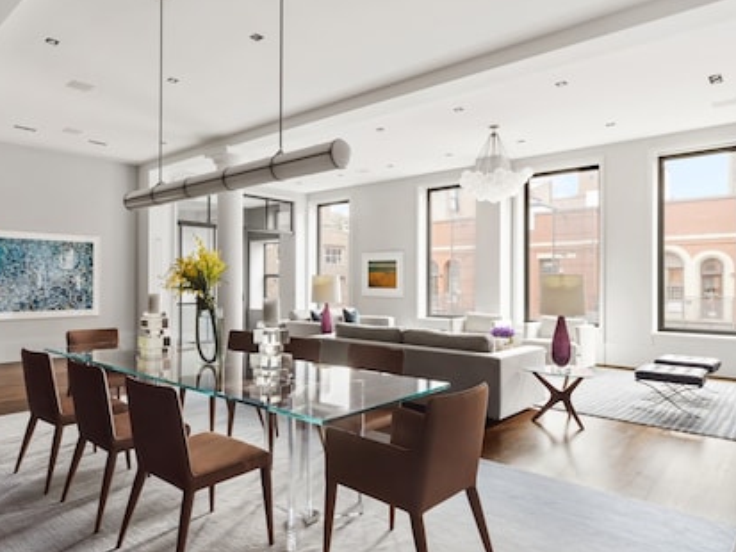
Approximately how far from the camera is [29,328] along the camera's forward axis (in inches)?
289

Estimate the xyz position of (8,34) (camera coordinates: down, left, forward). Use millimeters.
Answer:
(-1920, 2852, 3939)

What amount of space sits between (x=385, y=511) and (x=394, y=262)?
779cm

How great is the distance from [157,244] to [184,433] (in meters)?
7.11

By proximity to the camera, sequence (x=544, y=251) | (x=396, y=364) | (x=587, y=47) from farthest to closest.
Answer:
(x=544, y=251) → (x=587, y=47) → (x=396, y=364)

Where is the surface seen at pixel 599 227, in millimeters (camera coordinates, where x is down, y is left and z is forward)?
(-713, -3314, 8503)

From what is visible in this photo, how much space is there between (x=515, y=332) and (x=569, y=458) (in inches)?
140

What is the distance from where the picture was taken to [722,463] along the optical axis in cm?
401

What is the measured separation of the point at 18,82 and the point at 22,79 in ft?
0.44

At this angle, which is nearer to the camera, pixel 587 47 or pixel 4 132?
pixel 587 47

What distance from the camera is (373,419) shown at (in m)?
3.14

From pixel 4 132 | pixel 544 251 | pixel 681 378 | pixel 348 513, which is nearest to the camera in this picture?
pixel 348 513

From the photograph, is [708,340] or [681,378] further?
[708,340]

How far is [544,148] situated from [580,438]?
5.16 meters

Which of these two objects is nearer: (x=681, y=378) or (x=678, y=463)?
(x=678, y=463)

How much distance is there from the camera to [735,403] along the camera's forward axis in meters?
5.89

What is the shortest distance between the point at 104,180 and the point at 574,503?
7867mm

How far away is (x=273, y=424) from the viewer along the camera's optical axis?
10.8 ft

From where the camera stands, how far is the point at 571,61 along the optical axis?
15.6 feet

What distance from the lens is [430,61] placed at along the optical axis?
4.90 m

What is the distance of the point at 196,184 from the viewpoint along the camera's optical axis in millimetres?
3789

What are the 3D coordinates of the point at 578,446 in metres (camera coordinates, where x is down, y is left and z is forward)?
(1.27, -1.53, 4.29)

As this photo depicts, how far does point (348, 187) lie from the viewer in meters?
11.2
